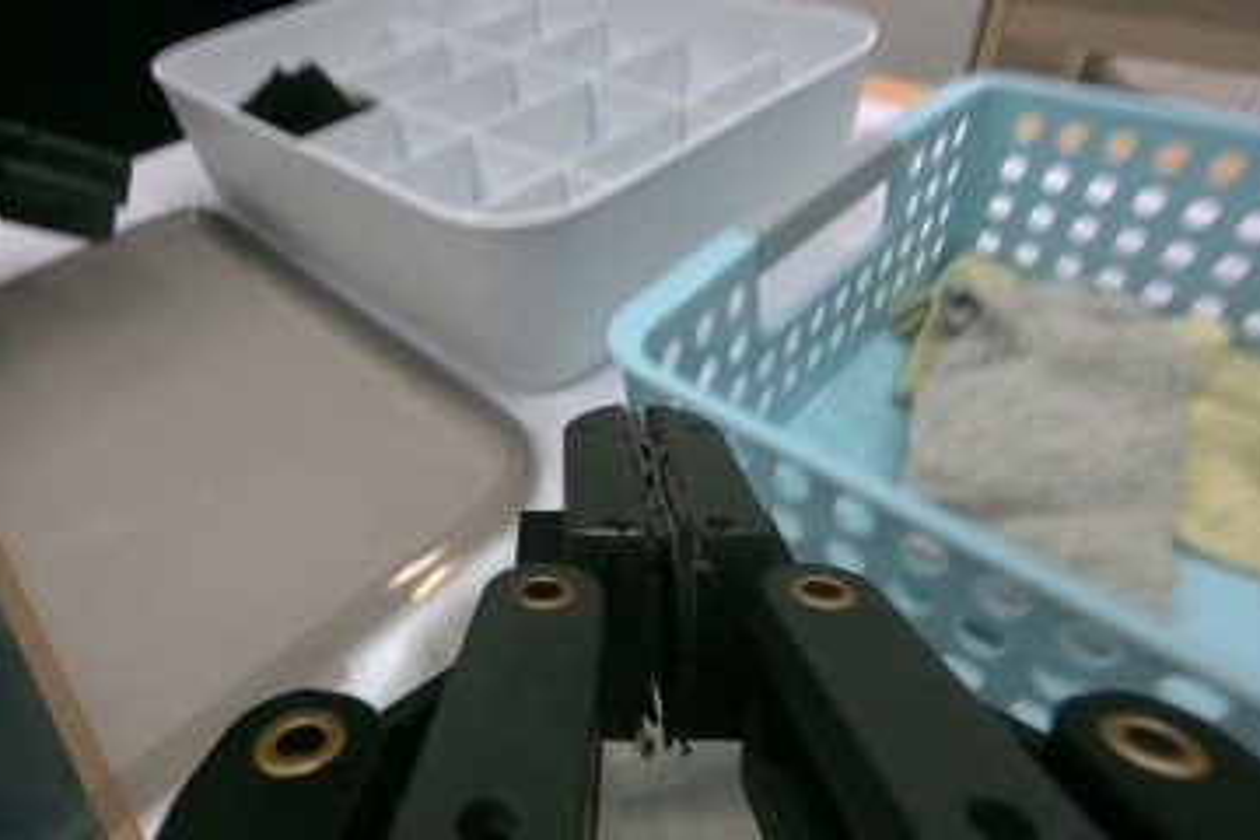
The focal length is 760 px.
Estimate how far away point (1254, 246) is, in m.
0.244
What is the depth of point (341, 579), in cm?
24.1
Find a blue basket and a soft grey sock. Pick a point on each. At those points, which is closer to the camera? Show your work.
Blue basket: at (1086, 183), depth ≈ 26.8 cm
Soft grey sock: at (1051, 393), depth ≈ 23.4 cm
Depths: 23.4 < 26.8
Closer to the camera: soft grey sock
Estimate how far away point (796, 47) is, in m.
0.378
